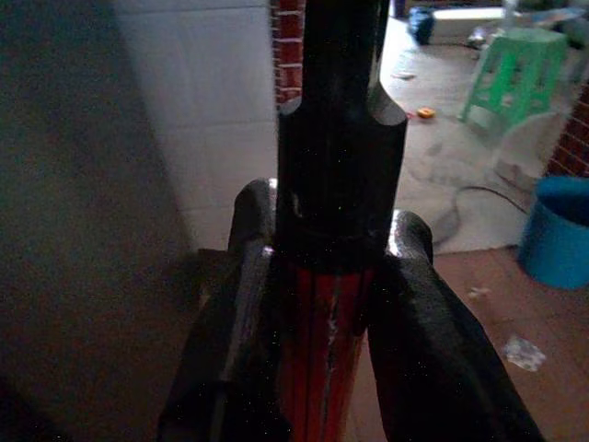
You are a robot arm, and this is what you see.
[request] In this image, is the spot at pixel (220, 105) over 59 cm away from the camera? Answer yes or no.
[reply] Yes.
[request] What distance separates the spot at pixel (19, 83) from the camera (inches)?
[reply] 14.7 in.
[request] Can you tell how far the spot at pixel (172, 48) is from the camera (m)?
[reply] 0.783 m.
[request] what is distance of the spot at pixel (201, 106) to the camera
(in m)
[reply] 0.864 m.
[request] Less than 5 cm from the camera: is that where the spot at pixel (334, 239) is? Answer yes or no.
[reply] No.
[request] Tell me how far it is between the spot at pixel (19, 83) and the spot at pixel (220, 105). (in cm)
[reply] 51.8 cm.
